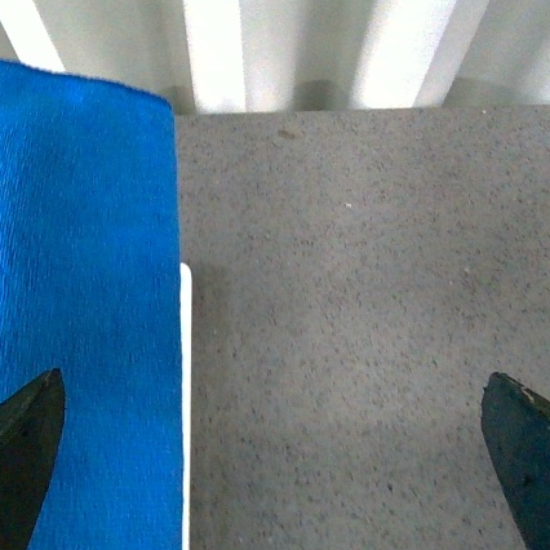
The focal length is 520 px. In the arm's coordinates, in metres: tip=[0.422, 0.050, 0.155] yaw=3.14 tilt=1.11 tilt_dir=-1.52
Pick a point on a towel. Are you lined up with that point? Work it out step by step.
Towel: at (53, 264)
Spot straight below the gripper: (266, 545)
Error right in the image ≈ -0.089 m
Error up in the image ≈ 0.091 m
Image right, in the arm's axes = (cos(yaw), sin(yaw)) = (cos(3.14), sin(3.14)) = (-1.000, 0.002)
Image up, in the arm's axes = (-sin(yaw), cos(yaw)) = (-0.002, -1.000)
Move = error right × image right + error up × image up = -0.089 × (-1.000, 0.002) + 0.091 × (-0.002, -1.000) = (0.089, -0.091) m
Target = tip + move = (0.422, 0.050) + (0.089, -0.091) = (0.511, -0.041) m
Length of the move = √(0.089² + (-0.091)²) = 0.127 m
Lined up (within 0.02 m)? 0.127 ≥ 0.02, so no
